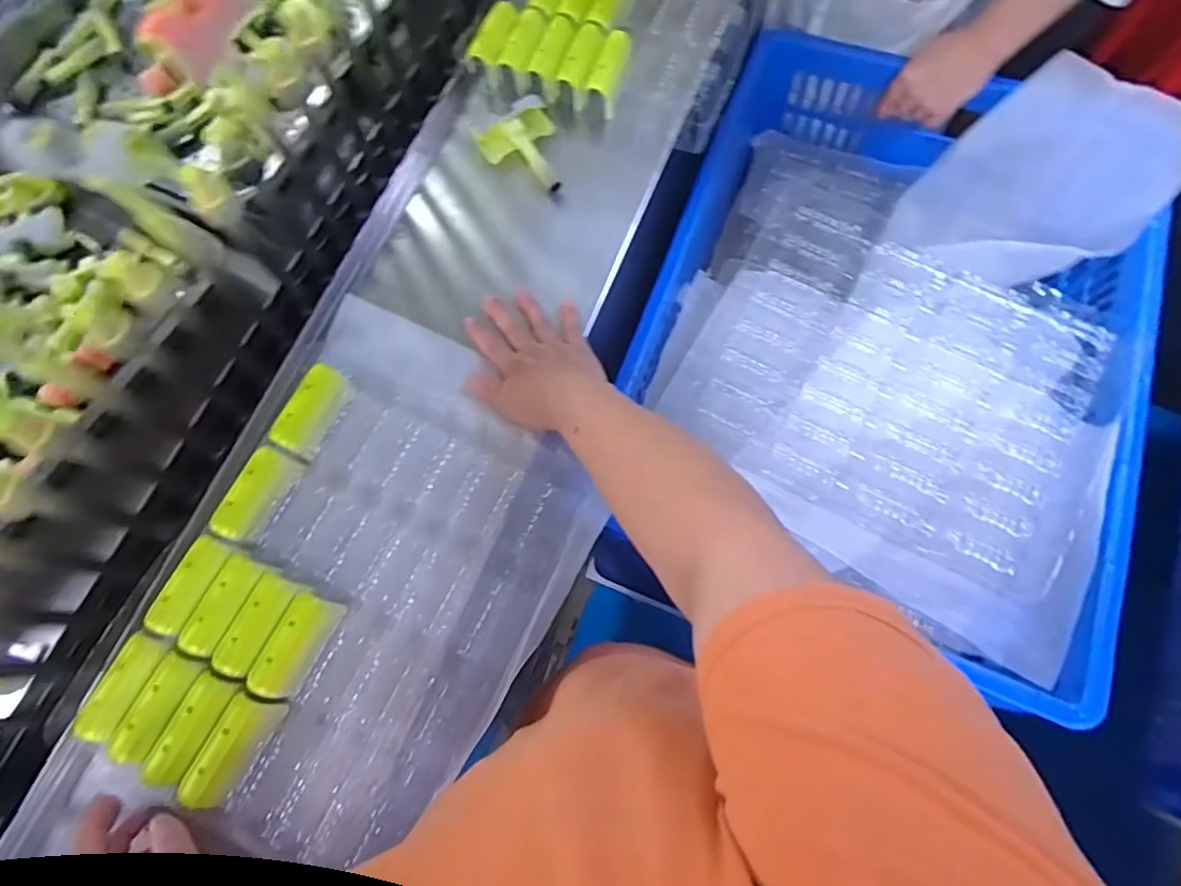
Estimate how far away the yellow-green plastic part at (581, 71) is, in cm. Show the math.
Edges: (601, 28), (574, 109)
Physical size ≈ 8.6 cm
Apparent size = √((601 − 574)² + (109 − 28)²) = 85 px
Focal length ≈ 620 px
Distance = focal length × physical size / apparent size = 620 × 8.6 / 85 = 62.7 cm
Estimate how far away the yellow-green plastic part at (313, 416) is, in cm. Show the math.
Edges: (334, 369), (286, 451)
Physical size ≈ 8.1 cm
Apparent size = √((334 − 286)² + (451 − 369)²) = 95 px
Distance = focal length × physical size / apparent size = 620 × 8.1 / 95 = 52.9 cm
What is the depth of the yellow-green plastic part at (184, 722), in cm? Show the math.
Edges: (221, 678), (151, 785)
Physical size ≈ 9.3 cm
Apparent size = √((221 − 151)² + (785 − 678)²) = 128 px
Distance = focal length × physical size / apparent size = 620 × 9.3 / 128 = 45.0 cm
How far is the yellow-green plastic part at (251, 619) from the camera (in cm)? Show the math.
Edges: (285, 578), (220, 674)
Physical size ≈ 8.8 cm
Apparent size = √((285 − 220)² + (674 − 578)²) = 116 px
Distance = focal length × physical size / apparent size = 620 × 8.8 / 116 = 47.0 cm
